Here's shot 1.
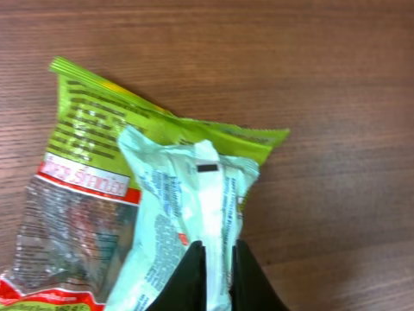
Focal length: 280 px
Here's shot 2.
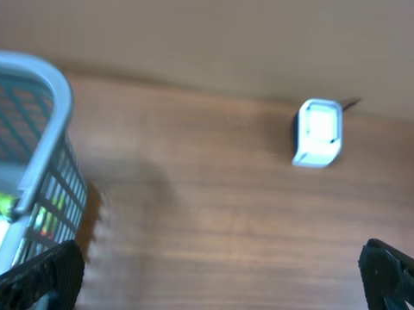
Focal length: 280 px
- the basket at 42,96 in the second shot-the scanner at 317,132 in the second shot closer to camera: basket
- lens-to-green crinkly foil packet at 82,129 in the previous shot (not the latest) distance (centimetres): 16.2
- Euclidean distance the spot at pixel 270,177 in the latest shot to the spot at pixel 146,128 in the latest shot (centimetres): 29.3
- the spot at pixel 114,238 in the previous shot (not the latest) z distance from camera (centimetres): 16.3
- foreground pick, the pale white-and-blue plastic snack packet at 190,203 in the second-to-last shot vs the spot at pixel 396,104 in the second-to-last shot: pale white-and-blue plastic snack packet at 190,203 in the second-to-last shot
